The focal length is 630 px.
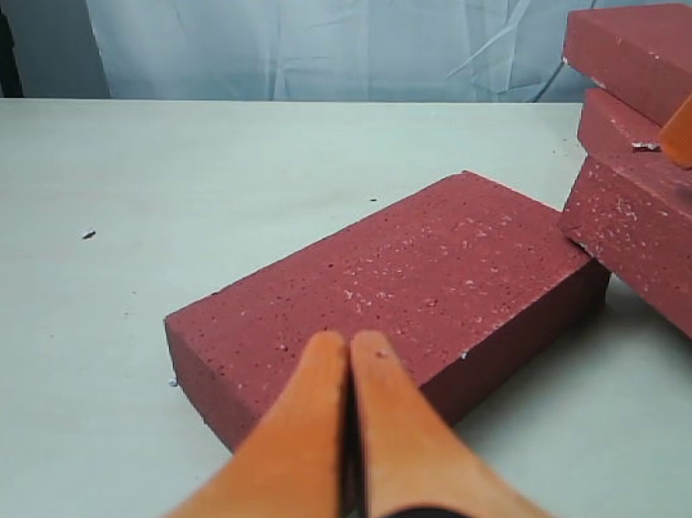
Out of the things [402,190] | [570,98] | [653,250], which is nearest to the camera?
[653,250]

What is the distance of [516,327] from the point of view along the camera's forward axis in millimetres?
328

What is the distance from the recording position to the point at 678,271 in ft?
1.023

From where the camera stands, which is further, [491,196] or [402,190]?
[402,190]

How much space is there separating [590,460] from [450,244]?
0.133 m

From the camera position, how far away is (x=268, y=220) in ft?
1.599

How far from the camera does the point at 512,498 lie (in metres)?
0.070

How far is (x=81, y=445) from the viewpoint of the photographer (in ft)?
1.065

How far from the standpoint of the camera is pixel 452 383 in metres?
0.302

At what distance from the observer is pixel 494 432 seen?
1.079 ft

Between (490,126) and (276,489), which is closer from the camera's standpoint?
(276,489)

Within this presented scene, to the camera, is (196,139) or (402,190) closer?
(402,190)

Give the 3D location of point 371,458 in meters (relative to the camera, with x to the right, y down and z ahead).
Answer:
(0.003, 0.024, 0.078)

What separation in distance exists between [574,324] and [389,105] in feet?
1.171

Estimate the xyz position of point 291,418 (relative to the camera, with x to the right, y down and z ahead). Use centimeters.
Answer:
(-0.7, 2.1, 8.7)

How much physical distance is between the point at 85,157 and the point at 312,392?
0.542 meters

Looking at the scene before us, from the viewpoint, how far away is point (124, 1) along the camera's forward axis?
0.652 m

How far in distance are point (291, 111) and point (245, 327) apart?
38.6cm

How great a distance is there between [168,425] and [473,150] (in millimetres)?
374

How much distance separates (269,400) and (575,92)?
0.556 meters

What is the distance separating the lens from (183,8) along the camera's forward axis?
65.3 centimetres

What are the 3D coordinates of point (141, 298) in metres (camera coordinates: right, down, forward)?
(-0.133, 0.025, 0.414)

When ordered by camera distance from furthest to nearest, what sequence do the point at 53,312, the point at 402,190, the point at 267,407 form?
the point at 402,190 > the point at 53,312 > the point at 267,407
